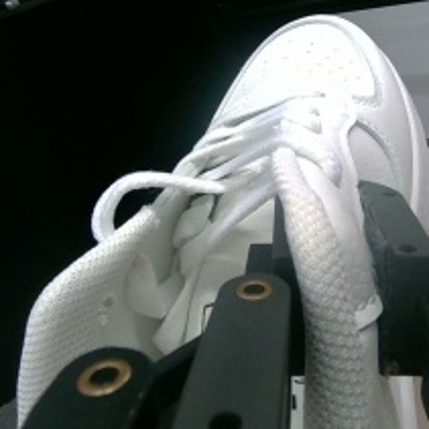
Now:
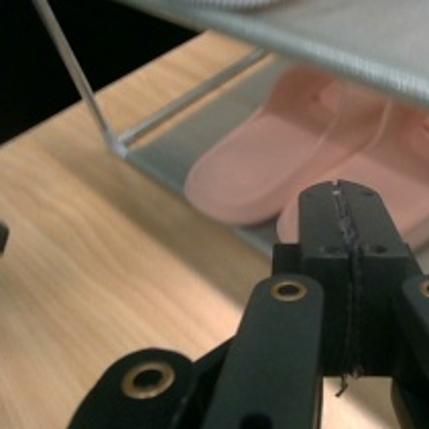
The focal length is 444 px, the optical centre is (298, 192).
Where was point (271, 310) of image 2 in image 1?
on the gripper
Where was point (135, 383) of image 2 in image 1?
on the gripper
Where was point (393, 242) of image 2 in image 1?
on the gripper
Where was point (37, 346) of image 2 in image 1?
out of view
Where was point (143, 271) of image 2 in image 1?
out of view
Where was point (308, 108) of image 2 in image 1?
hidden
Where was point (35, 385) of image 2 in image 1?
out of view
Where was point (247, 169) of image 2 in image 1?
out of view
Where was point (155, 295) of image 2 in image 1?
out of view
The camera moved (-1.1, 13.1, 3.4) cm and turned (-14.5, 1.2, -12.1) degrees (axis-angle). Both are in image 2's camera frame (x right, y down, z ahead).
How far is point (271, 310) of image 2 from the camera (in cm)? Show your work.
Match in image 1: it moves with the camera, so can't triangulate
Depth ≈ 6.8 cm
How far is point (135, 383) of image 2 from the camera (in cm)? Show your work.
Match in image 1: it moves with the camera, so can't triangulate
Depth ≈ 5.7 cm
